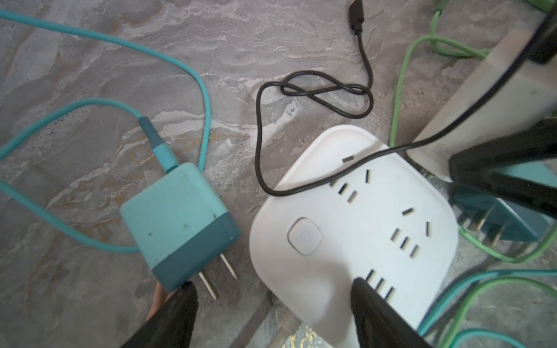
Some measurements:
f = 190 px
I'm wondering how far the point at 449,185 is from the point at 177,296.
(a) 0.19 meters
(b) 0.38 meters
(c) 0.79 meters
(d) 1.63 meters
a
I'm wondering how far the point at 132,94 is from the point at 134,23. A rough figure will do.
0.05 meters
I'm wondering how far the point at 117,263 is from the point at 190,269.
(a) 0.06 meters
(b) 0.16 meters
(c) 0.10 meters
a
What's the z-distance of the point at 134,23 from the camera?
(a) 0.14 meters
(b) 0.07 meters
a
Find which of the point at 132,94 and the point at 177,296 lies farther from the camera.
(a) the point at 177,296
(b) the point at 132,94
b
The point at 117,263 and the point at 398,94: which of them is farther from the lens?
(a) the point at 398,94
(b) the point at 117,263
a
